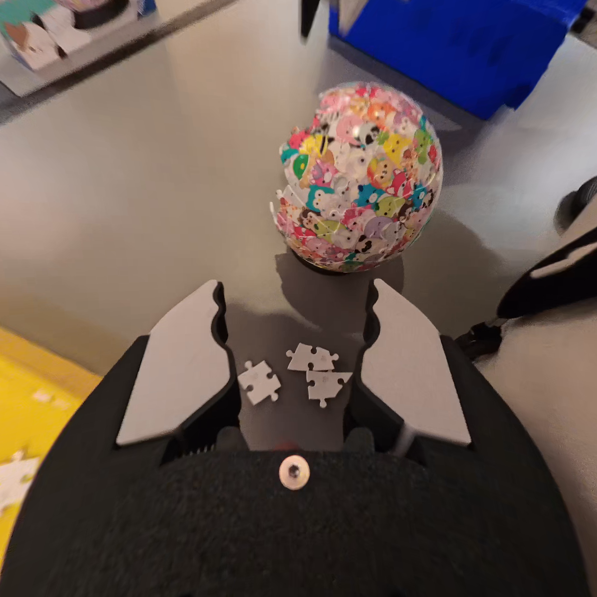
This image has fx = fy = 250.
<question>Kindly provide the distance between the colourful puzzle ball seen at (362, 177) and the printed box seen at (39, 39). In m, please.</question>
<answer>0.428</answer>
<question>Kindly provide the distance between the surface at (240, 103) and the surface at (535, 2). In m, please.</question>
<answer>0.455</answer>
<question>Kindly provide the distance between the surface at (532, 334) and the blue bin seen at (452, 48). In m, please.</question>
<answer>0.360</answer>
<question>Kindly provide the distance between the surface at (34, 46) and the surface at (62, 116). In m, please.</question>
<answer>0.089</answer>
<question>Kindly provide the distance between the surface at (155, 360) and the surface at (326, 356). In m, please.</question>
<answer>0.164</answer>
